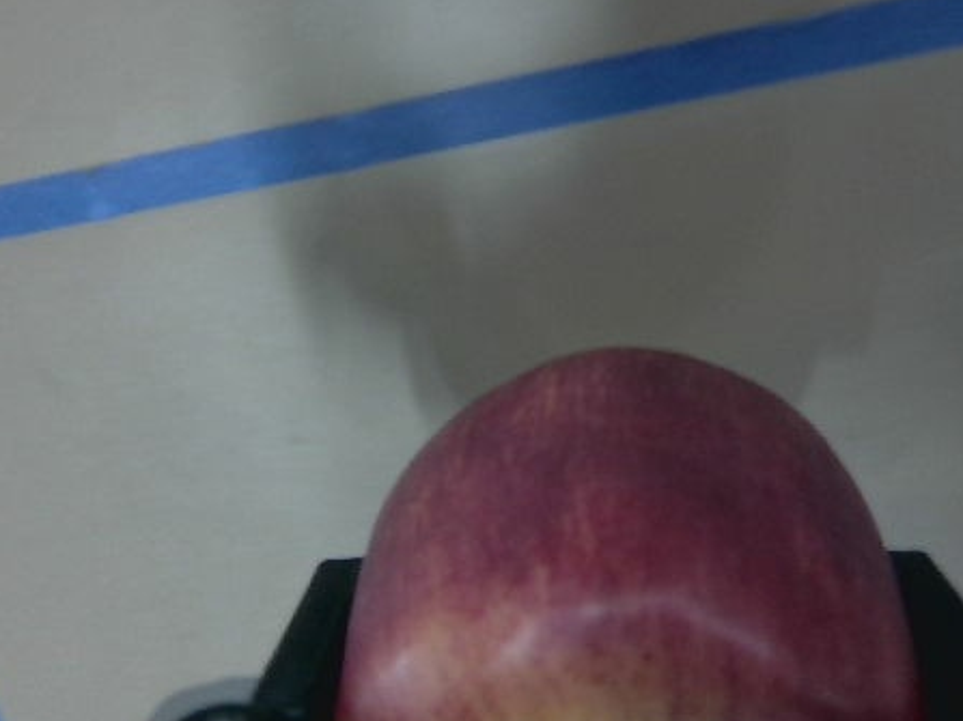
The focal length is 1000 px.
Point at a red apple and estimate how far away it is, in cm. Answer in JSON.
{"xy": [632, 554], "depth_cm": 11.5}
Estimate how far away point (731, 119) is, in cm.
16.4
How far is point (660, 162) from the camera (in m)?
0.17
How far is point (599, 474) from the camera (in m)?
0.12
